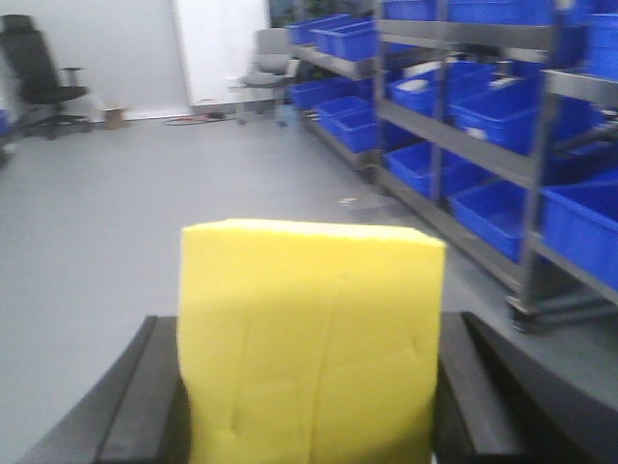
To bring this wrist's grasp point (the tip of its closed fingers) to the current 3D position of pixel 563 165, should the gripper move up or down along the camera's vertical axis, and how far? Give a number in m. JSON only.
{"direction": "up", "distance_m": 0.185}

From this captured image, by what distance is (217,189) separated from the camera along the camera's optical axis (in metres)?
3.168

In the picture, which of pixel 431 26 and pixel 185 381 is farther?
pixel 431 26

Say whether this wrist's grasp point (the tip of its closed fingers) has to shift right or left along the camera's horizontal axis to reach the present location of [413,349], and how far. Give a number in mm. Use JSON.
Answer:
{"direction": "right", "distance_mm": 23}

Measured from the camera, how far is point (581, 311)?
1679 millimetres

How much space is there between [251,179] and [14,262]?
1499 mm

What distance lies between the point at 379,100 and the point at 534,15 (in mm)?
1285

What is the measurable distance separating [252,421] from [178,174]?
3.549 m

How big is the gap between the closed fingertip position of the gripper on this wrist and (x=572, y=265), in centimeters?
151.4

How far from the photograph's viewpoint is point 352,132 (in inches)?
117.75

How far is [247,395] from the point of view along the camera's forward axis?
104 millimetres

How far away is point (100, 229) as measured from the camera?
2.695m

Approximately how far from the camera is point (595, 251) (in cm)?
133.1

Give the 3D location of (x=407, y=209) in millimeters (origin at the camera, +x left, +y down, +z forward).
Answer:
(-559, -35, 2641)

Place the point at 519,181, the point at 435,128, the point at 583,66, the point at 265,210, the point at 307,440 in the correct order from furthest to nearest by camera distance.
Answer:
the point at 265,210
the point at 435,128
the point at 519,181
the point at 583,66
the point at 307,440

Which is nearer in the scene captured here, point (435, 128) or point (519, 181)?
point (519, 181)

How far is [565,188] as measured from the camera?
1.448 meters

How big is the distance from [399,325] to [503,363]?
0.071 ft

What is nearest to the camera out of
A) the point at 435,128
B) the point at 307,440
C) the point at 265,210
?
the point at 307,440

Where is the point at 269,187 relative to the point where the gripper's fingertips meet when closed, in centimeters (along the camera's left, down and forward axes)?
(24.5, -21.9, 303.7)

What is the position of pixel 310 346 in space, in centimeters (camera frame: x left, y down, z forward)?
(-0.1, 2.8, 10.3)

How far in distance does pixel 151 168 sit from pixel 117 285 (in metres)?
1.716

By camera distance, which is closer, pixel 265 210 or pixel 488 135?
pixel 488 135

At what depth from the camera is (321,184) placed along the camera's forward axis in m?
3.121

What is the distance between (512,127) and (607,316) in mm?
728

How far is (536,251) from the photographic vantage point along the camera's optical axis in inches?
60.96

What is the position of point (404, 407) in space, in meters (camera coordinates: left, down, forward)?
(-0.021, 0.042, 0.105)
